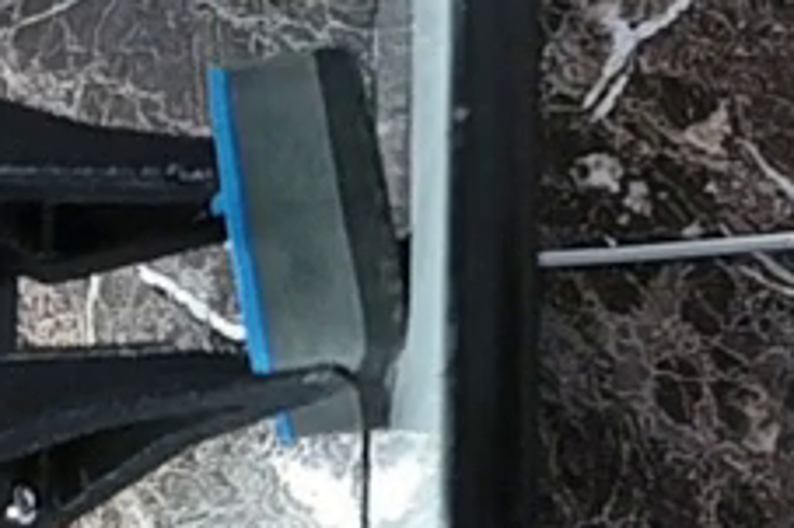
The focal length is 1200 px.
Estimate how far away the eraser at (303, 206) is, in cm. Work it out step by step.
Physical span ≈ 3.8 cm
Opposite edges: (277, 58), (333, 368)
Span in the image = √((333 - 277)² + (368 - 58)²) = 315 px
Distance from the camera = focal length × physical span / span in the image = 1200 × 3.8 / 315 = 14.5 cm
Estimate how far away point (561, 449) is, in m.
0.348
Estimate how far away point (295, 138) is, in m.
0.142
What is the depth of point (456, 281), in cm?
7.3
